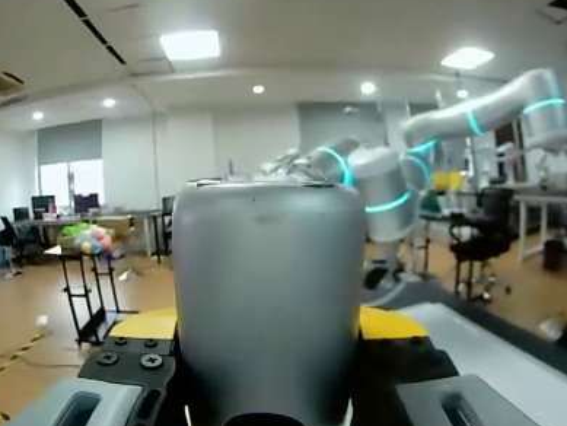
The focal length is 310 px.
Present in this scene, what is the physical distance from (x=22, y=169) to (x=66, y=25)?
3.586m

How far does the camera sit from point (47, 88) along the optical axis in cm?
303.1

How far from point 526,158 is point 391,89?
9.494 ft

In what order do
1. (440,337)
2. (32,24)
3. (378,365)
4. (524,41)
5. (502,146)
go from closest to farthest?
(378,365) < (440,337) < (32,24) < (524,41) < (502,146)

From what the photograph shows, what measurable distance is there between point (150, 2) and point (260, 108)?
2844mm

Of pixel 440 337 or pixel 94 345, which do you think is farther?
pixel 94 345

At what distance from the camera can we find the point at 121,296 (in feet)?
9.498

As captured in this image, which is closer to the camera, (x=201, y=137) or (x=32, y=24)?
(x=32, y=24)

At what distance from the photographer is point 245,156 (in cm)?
465.1

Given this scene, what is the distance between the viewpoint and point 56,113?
3780 mm

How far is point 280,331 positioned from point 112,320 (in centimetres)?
276.7

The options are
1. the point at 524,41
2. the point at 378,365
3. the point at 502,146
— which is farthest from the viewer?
the point at 502,146

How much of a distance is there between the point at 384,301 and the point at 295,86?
4224mm

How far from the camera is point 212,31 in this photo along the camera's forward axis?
2633mm

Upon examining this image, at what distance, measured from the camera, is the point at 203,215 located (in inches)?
2.74

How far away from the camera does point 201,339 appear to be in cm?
7.4

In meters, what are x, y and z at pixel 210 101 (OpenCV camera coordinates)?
(-1.168, -1.769, 4.613)

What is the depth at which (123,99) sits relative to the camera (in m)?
3.910

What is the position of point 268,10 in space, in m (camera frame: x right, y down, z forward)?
(-0.123, -1.817, 2.363)

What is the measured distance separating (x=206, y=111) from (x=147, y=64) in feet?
4.784

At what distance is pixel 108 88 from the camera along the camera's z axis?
3.393 m

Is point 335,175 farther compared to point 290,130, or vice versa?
point 290,130

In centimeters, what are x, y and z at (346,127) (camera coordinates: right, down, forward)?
(101.5, -135.2, 475.4)
